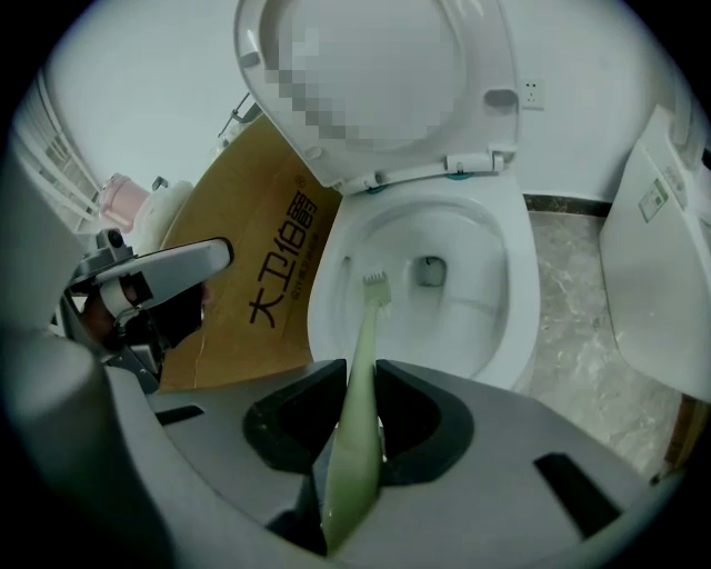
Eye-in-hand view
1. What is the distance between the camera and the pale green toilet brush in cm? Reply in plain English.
In this image, the depth of the pale green toilet brush is roughly 10.4 cm.
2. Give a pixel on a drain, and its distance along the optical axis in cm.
(x=431, y=270), 49.4 cm
